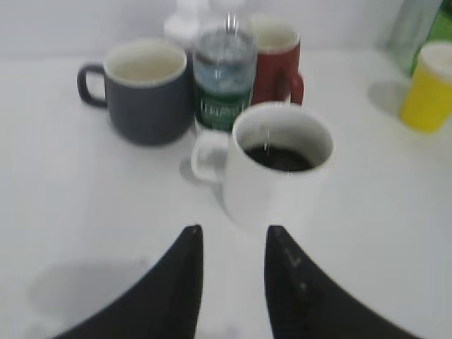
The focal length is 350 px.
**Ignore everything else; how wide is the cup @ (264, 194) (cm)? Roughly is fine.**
About 11 cm.

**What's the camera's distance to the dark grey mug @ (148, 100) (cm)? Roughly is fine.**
Maybe 32 cm.

